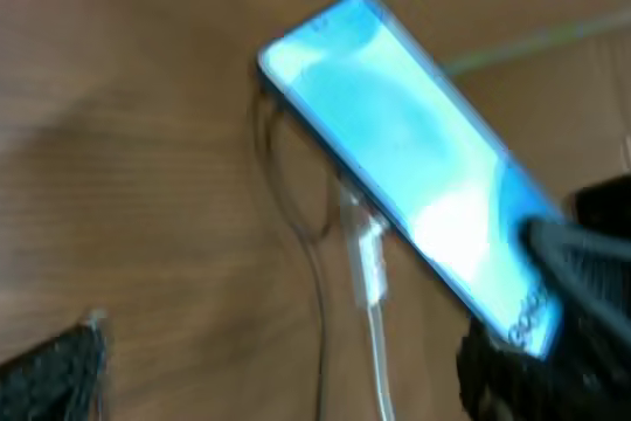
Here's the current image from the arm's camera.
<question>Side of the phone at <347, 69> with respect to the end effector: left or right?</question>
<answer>right</answer>
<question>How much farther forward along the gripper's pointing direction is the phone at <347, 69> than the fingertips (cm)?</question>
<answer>8.2 cm</answer>
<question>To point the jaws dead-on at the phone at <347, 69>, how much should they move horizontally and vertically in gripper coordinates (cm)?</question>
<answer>right 2.4 cm; up 5.7 cm</answer>
